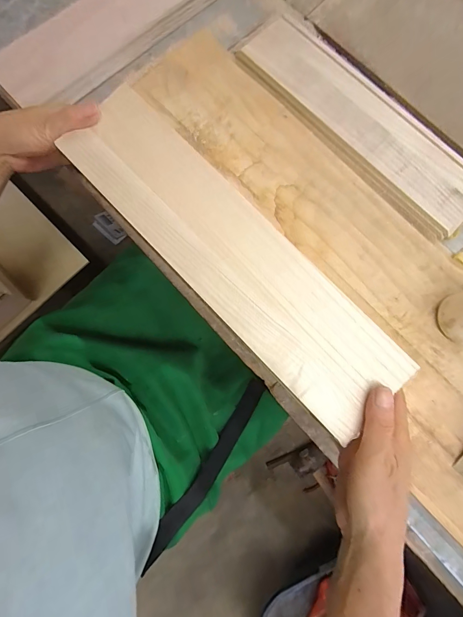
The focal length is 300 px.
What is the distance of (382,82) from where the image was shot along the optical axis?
0.436 m

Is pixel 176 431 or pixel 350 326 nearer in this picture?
pixel 350 326

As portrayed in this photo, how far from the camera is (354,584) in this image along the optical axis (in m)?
0.232

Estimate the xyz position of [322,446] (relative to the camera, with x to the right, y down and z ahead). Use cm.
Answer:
(11.0, 16.6, 37.3)

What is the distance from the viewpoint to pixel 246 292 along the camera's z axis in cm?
27.2

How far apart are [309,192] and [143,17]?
333 millimetres

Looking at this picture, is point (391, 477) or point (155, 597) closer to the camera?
point (391, 477)

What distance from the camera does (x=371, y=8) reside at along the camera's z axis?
17.58 inches

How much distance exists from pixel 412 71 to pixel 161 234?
1.546 ft

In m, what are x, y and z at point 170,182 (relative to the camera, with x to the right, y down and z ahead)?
(-0.059, -0.123, 0.283)

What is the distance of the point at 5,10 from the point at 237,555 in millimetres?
1360

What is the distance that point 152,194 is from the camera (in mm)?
284

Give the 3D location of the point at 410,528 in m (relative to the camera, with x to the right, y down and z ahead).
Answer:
(0.204, 0.250, 0.358)

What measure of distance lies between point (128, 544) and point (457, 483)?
1.169 feet

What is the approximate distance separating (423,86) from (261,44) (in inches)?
9.81

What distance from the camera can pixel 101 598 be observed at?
0.614 feet

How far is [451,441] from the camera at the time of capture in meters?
0.357

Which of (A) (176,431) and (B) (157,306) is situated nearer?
(A) (176,431)

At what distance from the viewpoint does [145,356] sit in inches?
15.70

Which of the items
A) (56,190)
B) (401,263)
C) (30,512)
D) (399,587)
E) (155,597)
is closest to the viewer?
(30,512)

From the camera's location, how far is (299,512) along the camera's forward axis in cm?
96.1

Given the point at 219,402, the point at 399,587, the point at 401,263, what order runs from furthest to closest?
the point at 219,402 → the point at 401,263 → the point at 399,587

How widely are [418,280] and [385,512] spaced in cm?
27.4
